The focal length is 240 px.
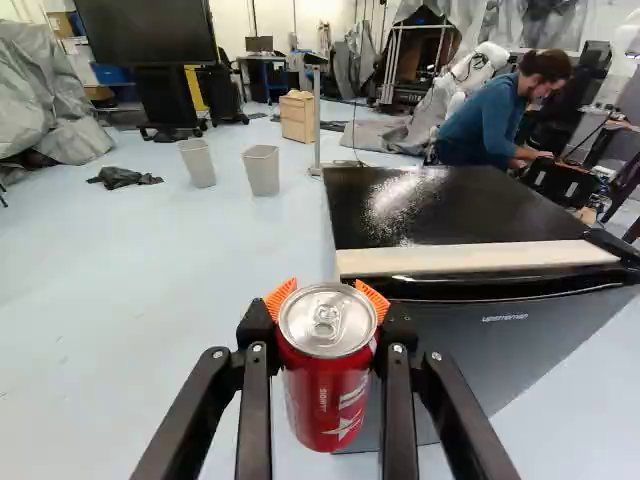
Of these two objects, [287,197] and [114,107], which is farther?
[114,107]

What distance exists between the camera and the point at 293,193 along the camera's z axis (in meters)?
2.300

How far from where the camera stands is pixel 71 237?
5.527 ft

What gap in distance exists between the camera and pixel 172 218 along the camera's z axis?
75.29 inches

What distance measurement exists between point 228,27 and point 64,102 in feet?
13.627

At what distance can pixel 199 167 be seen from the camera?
7.239ft

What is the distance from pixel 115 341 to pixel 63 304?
470 mm

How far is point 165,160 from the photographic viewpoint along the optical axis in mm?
2883

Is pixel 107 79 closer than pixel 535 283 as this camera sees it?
No

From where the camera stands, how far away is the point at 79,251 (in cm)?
157.0

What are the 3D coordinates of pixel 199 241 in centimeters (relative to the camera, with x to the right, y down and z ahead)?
(-90.8, -6.0, 169.1)

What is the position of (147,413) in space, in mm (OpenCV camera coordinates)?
(-667, 608, 867)

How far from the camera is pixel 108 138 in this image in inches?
122.75

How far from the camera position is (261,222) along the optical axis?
74.96 inches

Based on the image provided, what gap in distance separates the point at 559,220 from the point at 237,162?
3070 millimetres

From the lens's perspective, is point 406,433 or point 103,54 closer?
point 406,433

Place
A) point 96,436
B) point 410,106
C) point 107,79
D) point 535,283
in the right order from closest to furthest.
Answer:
point 535,283, point 96,436, point 107,79, point 410,106

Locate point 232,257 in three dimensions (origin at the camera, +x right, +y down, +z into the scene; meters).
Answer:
(-0.624, 0.050, 1.567)

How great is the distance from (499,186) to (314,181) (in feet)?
6.962

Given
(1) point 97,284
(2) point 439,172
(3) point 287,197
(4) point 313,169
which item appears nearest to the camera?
(2) point 439,172

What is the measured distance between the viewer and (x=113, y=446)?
0.781m

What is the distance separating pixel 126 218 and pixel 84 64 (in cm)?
348.1

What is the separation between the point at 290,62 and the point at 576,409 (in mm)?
7465
